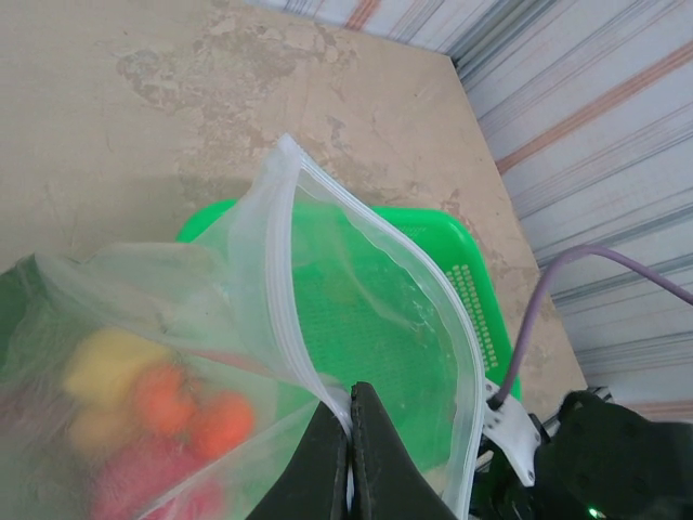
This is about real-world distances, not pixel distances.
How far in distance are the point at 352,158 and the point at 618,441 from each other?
46.9 cm

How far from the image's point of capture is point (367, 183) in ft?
2.02

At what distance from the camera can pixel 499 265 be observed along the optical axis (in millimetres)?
722

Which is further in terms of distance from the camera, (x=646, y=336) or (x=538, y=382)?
(x=646, y=336)

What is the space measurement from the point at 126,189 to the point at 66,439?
0.24 metres

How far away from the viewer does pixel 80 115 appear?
1.378 ft

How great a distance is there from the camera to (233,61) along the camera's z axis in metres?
0.55

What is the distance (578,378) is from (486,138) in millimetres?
516

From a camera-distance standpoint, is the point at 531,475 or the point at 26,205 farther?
the point at 26,205

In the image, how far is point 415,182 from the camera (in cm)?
67.3

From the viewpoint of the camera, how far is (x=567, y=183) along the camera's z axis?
79.4 centimetres

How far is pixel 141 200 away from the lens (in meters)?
0.42

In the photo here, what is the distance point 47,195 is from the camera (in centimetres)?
37.8

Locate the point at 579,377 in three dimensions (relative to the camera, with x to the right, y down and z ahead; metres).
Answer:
(0.420, 0.212, 0.739)

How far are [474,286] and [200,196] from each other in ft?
1.13

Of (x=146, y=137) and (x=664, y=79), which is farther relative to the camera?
(x=664, y=79)

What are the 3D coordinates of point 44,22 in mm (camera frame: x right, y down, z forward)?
(-308, -244, 433)
